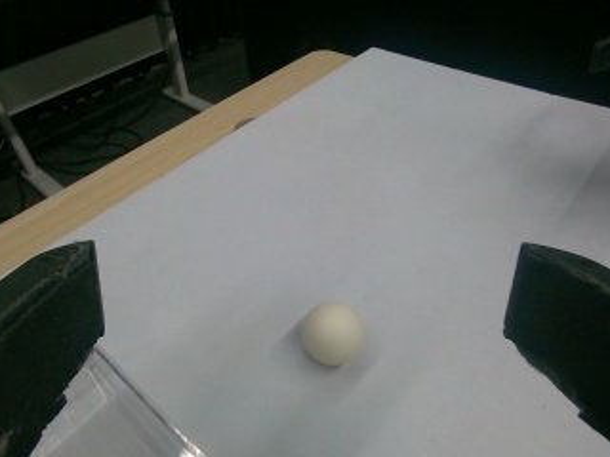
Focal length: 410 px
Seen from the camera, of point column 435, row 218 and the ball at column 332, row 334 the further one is point column 435, row 218.
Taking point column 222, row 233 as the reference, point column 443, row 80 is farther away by 195 millimeters.
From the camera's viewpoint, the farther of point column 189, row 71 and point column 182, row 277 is point column 189, row 71.
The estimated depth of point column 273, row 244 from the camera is 351 millimeters.
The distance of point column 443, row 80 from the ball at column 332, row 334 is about 428 millimeters.
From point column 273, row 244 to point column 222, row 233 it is 48 millimeters.
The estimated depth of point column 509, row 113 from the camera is 497 millimeters.
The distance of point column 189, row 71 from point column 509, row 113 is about 1992 millimeters.
